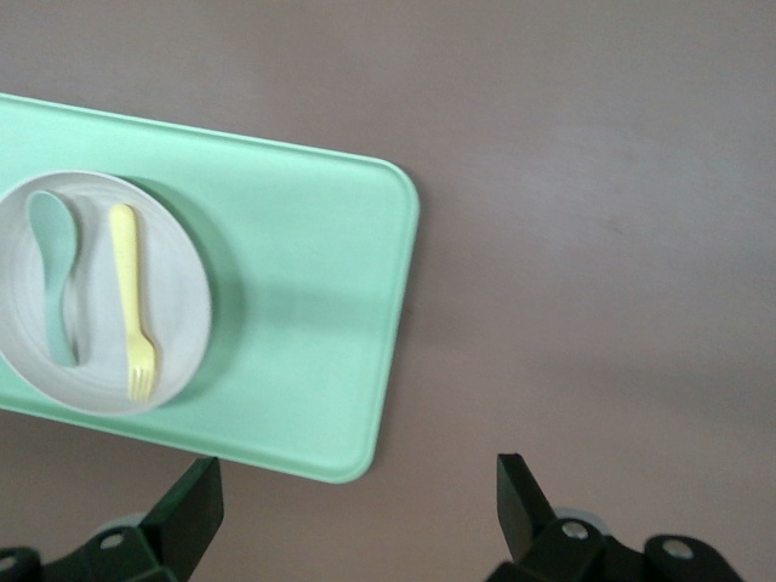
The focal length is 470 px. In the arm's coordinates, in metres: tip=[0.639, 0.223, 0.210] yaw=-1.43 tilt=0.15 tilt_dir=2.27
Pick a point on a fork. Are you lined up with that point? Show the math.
Fork: at (129, 297)
Spot straight below the gripper: (409, 316)
Gap right in the image ≈ -0.225 m
Gap up in the image ≈ 0.016 m
Image right, in the arm's axes = (cos(yaw), sin(yaw)) = (cos(-1.43), sin(-1.43)) = (0.140, -0.990)
Image up, in the arm's axes = (-sin(yaw), cos(yaw)) = (0.990, 0.140)
Move = gap right × image right + gap up × image up = -0.225 × (0.140, -0.990) + 0.016 × (0.990, 0.140) = (-0.016, 0.225) m
Target = tip + move = (0.639, 0.223) + (-0.016, 0.225) = (0.623, 0.448) m
Distance to move = √((-0.016)² + 0.225²) = 0.226 m
Lined up (within 0.02 m)? 0.226 ≥ 0.02, so no
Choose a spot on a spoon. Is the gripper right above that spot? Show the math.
Spoon: at (52, 279)
Spot straight below the gripper: (409, 316)
Gap right in the image ≈ -0.279 m
Gap up in the image ≈ 0.033 m
Image right, in the arm's axes = (cos(yaw), sin(yaw)) = (cos(-1.43), sin(-1.43)) = (0.140, -0.990)
Image up, in the arm's axes = (-sin(yaw), cos(yaw)) = (0.990, 0.140)
Move = gap right × image right + gap up × image up = -0.279 × (0.140, -0.990) + 0.033 × (0.990, 0.140) = (-0.006, 0.281) m
Target = tip + move = (0.639, 0.223) + (-0.006, 0.281) = (0.633, 0.504) m
Distance to move = √((-0.006)² + 0.281²) = 0.281 m
Lined up (within 0.02 m)? 0.281 ≥ 0.02, so no
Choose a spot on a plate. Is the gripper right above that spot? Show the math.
Plate: at (182, 309)
Spot straight below the gripper: (409, 316)
Gap right in the image ≈ -0.183 m
Gap up in the image ≈ 0.005 m
Image right, in the arm's axes = (cos(yaw), sin(yaw)) = (cos(-1.43), sin(-1.43)) = (0.140, -0.990)
Image up, in the arm's axes = (-sin(yaw), cos(yaw)) = (0.990, 0.140)
Move = gap right × image right + gap up × image up = -0.183 × (0.140, -0.990) + 0.005 × (0.990, 0.140) = (-0.021, 0.182) m
Target = tip + move = (0.639, 0.223) + (-0.021, 0.182) = (0.618, 0.405) m
Distance to move = √((-0.021)² + 0.182²) = 0.183 m
Lined up (within 0.02 m)? 0.183 ≥ 0.02, so no
